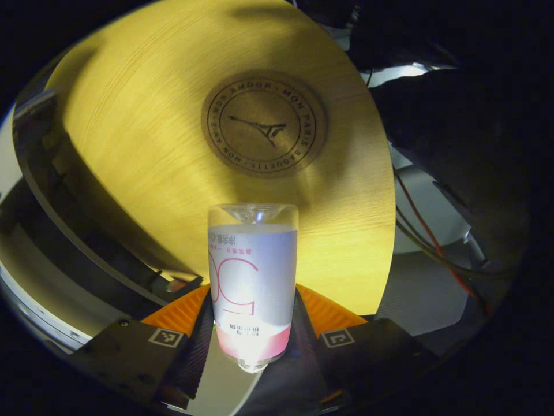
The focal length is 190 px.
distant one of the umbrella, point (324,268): Not found
bottle visible: True
